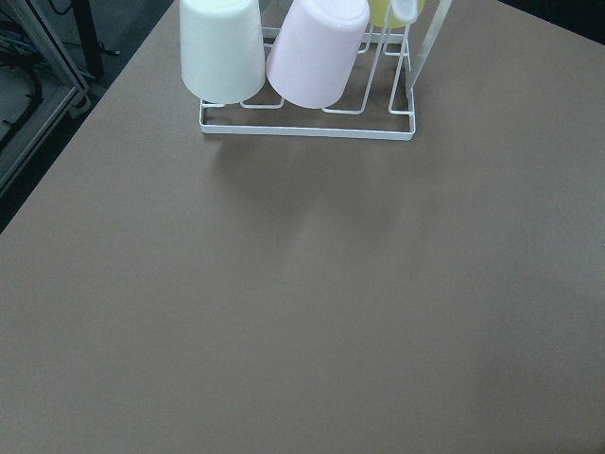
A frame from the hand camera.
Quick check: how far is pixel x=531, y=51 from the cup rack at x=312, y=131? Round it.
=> Measured point to point, pixel x=531, y=51 and the cup rack at x=312, y=131 are 30 centimetres apart.
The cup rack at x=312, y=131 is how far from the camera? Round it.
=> The camera sees the cup rack at x=312, y=131 at a depth of 47 centimetres.
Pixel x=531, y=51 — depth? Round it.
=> From the viewpoint of this photo, pixel x=531, y=51 is 53 centimetres away.
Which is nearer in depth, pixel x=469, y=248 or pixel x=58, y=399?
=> Between pixel x=469, y=248 and pixel x=58, y=399, the one that comes first in depth is pixel x=58, y=399.
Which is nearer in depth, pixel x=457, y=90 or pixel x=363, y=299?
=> Out of pixel x=457, y=90 and pixel x=363, y=299, closest to the camera is pixel x=363, y=299.
